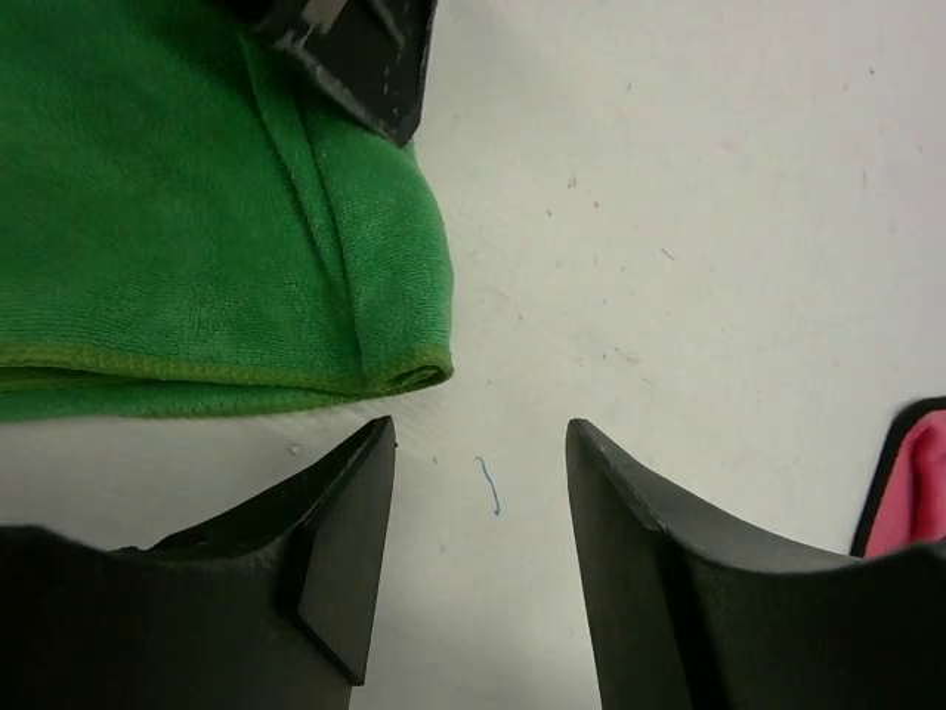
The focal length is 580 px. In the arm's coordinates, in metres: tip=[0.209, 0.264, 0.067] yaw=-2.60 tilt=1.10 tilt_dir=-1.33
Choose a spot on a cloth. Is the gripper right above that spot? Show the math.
Cloth: at (905, 511)
Where the gripper would land: (390, 437)
Error right in the image ≈ 0.354 m
Error up in the image ≈ -0.045 m
Image right, in the arm's axes = (cos(yaw), sin(yaw)) = (cos(-2.60), sin(-2.60)) = (-0.857, -0.516)
Image up, in the arm's axes = (-sin(yaw), cos(yaw)) = (0.516, -0.857)
Move = error right × image right + error up × image up = 0.354 × (-0.857, -0.516) + (-0.045) × (0.516, -0.857) = (-0.327, -0.144) m
Goal = tip + move = (0.209, 0.264) + (-0.327, -0.144) = (-0.118, 0.120) m
Length of the move = √((-0.327)² + (-0.144)²) = 0.357 m
Lined up (within 0.02 m)? 0.357 ≥ 0.02, so no
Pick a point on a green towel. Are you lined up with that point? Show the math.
Green towel: at (218, 250)
Where the gripper would land: (390, 437)
Error right in the image ≈ -0.061 m
Error up in the image ≈ 0.052 m
Image right, in the arm's axes = (cos(yaw), sin(yaw)) = (cos(-2.60), sin(-2.60)) = (-0.857, -0.516)
Image up, in the arm's axes = (-sin(yaw), cos(yaw)) = (0.516, -0.857)
Move = error right × image right + error up × image up = -0.061 × (-0.857, -0.516) + 0.052 × (0.516, -0.857) = (0.079, -0.013) m
Goal = tip + move = (0.209, 0.264) + (0.079, -0.013) = (0.288, 0.251) m
Length of the move = √(0.079² + (-0.013)²) = 0.080 m
Lined up (within 0.02 m)? 0.080 ≥ 0.02, so no
